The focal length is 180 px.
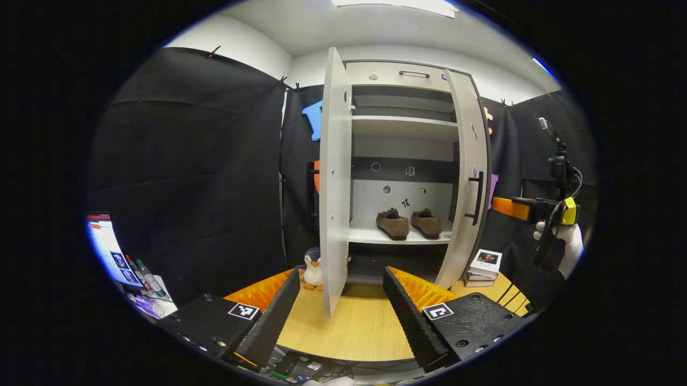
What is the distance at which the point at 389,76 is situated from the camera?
1.409ft

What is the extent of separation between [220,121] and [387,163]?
2.779 ft

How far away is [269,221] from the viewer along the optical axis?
1.026 m

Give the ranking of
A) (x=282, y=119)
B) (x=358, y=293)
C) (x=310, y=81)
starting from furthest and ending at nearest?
(x=310, y=81) > (x=282, y=119) > (x=358, y=293)

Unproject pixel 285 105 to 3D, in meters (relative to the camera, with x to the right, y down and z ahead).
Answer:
(-0.413, -0.721, 1.010)

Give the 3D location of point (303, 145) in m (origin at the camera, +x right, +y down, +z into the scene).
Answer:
(-0.265, -0.380, 1.067)

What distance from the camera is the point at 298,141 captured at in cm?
106.6

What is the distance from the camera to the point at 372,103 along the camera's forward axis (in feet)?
2.109

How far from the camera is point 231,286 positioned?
72.9cm

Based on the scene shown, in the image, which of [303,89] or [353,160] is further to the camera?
[303,89]

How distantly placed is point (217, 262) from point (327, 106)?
96.5 cm

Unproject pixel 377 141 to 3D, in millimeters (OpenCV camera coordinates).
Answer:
(155, -283, 748)

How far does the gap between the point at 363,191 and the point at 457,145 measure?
519 millimetres

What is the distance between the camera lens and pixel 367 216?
0.810 m

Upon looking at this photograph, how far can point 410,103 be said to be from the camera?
1.903 feet

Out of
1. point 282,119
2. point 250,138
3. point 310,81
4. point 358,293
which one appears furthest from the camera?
point 310,81

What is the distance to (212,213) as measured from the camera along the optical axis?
2.168 ft

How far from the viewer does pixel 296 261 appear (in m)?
1.214

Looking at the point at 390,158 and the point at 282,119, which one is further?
the point at 282,119

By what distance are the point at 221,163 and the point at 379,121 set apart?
29.22 inches

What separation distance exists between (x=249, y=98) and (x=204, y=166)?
492 mm

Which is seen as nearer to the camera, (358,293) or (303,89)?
(358,293)

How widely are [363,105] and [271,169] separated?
0.686m
